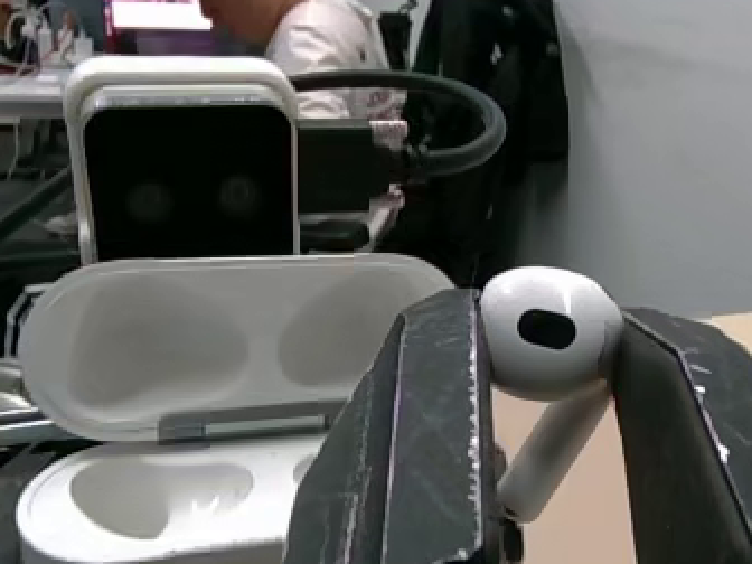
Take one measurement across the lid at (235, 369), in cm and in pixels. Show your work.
Real size ≈ 2.8 cm
Edges: (233, 260), (237, 430)
Size in pixels = sqrt((237 - 233)^2 + (430 - 260)^2) = 170 px
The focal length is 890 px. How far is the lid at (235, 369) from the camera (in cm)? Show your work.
Depth = focal length * real size / size in pixels = 890 * 2.8 / 170 = 14.7 cm
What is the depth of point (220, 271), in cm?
14.7
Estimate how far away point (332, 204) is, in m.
0.199
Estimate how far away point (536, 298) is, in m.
0.098
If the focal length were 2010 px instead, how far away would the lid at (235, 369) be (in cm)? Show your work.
Depth = focal length * real size / size in pixels = 2010 * 2.8 / 170 = 33.1 cm
